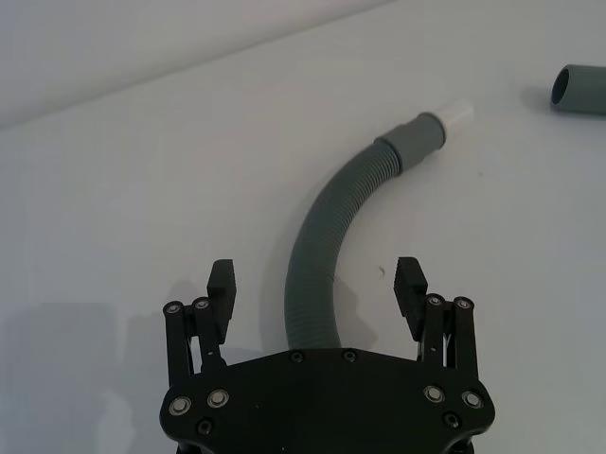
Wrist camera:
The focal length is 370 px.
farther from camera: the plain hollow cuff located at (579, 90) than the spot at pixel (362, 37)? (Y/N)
N

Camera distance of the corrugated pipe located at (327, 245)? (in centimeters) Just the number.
17.4

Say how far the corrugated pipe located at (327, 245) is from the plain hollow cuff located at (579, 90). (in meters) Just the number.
0.195

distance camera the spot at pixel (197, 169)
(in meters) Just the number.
0.223

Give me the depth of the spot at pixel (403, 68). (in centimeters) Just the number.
26.4

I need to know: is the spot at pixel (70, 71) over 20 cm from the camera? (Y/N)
Y

